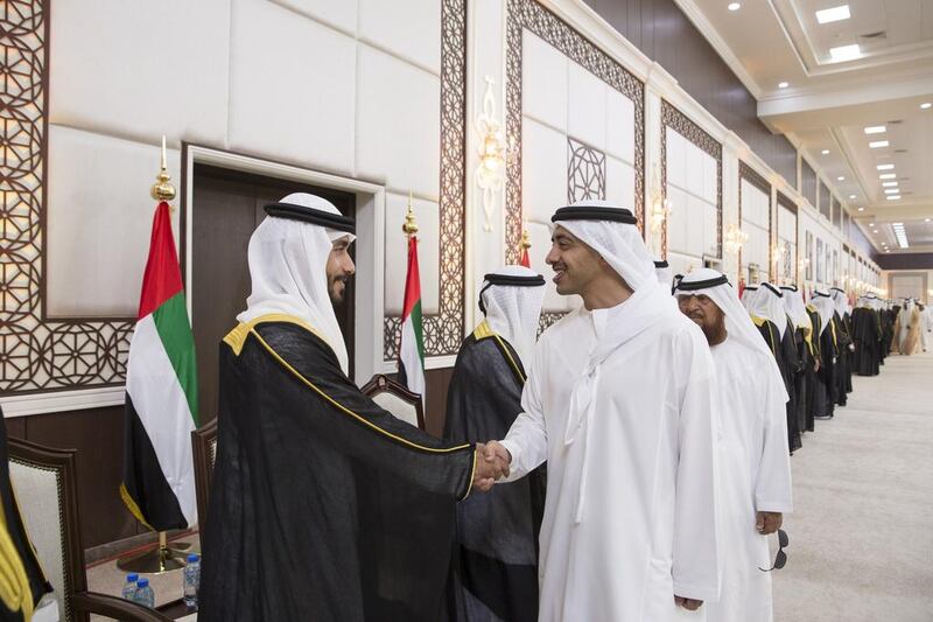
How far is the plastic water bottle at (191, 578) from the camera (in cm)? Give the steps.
Opposite edges: (191, 553), (191, 610)
Real span ≈ 18.3 cm
Span in the image = 610 − 553 = 57 px
Focal length ≈ 670 px
Depth = focal length × real span ÷ span in the image = 670 × 18.3 ÷ 57 = 215.1 cm
